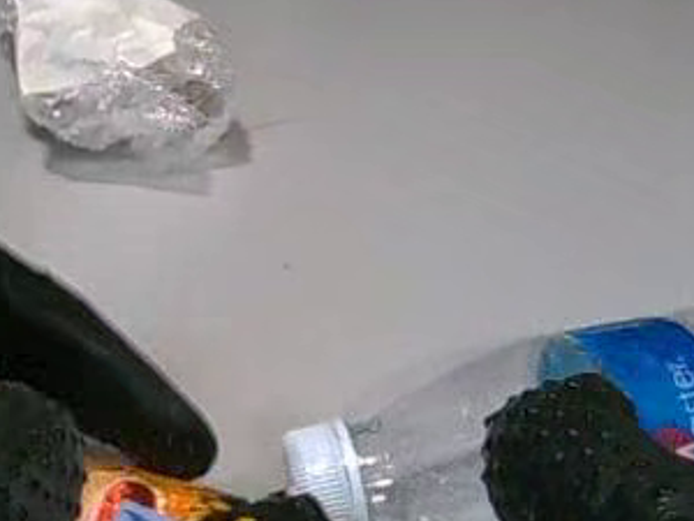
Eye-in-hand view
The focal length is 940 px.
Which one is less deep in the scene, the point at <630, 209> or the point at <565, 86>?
the point at <630, 209>
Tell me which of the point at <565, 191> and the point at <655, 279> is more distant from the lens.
the point at <565, 191>
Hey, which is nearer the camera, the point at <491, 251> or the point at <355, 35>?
the point at <491, 251>
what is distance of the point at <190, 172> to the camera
379 mm
